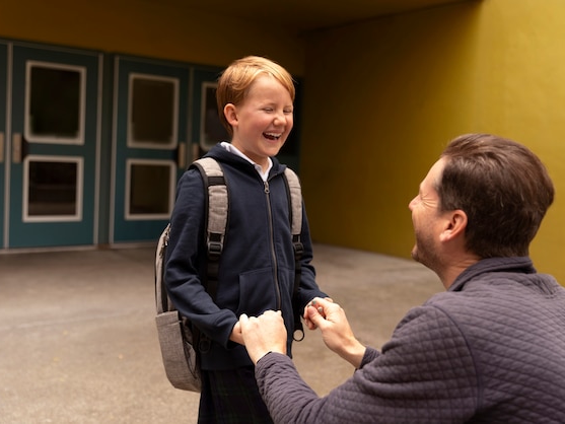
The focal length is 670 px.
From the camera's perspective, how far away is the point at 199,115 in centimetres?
822

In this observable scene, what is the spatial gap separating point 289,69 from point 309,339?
208 inches

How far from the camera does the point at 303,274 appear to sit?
2165mm

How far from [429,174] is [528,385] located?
446mm

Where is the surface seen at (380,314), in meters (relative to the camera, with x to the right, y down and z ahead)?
(0.76, 0.79, 5.16)

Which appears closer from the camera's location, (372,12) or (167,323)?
(167,323)

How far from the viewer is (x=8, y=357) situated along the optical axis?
3.85 meters

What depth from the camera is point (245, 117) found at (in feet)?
6.40

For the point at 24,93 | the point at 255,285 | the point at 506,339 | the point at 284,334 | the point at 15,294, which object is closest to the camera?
the point at 506,339

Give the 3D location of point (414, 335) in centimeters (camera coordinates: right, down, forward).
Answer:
(22, 21, 113)

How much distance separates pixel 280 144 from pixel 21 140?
5803 mm

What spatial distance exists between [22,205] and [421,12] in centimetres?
483

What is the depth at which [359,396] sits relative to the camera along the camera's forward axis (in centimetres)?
118

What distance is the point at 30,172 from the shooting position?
284 inches

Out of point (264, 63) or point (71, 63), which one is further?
point (71, 63)

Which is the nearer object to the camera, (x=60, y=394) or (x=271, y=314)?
(x=271, y=314)

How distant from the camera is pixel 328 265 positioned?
7.16m

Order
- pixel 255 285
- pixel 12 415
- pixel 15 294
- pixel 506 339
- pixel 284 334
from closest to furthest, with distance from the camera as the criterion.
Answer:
pixel 506 339, pixel 284 334, pixel 255 285, pixel 12 415, pixel 15 294

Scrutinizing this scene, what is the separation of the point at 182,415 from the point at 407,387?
2.31m

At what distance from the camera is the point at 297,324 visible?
215 centimetres

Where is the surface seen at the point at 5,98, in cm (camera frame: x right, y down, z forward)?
(-286, -117, 697)

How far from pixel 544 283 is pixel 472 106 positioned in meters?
6.06

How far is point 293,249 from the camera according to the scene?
2.07 m
